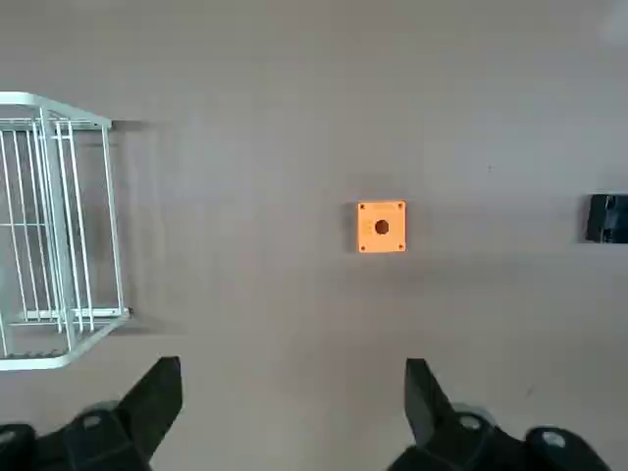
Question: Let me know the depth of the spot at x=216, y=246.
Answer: 24.0 inches.

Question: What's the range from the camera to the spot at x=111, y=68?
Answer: It's roughly 22.4 inches from the lens.

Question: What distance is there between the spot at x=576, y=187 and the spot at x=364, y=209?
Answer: Best guess: 13.9 inches.

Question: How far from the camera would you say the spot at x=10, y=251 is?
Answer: 23.7 inches.

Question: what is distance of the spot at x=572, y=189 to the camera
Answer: 24.0 inches from the camera.

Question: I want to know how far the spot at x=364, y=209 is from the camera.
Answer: Close to 22.6 inches.

